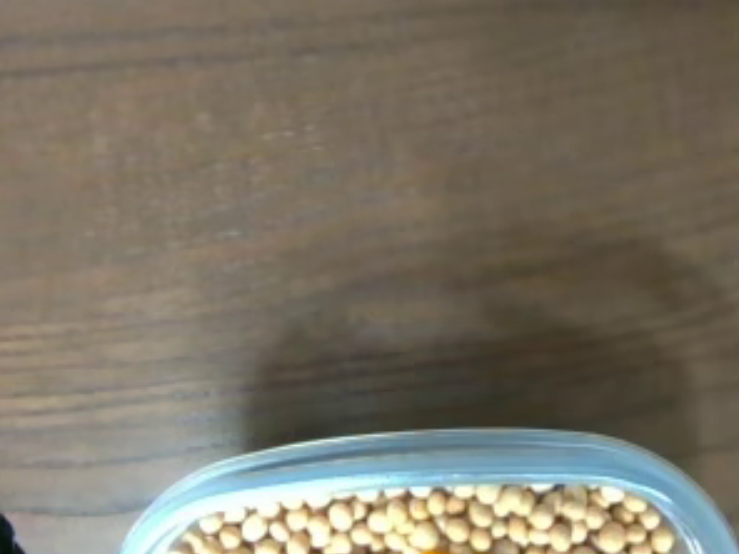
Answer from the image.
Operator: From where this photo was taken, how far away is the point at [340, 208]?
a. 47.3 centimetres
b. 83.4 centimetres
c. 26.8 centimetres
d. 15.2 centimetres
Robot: c.
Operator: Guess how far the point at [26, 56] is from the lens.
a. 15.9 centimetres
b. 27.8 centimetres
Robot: b.
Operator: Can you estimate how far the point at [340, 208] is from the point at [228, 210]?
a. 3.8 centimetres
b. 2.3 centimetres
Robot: a.
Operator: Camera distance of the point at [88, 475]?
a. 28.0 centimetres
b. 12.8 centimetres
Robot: a.
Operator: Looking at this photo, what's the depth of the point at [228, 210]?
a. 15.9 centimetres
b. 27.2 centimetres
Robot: b.
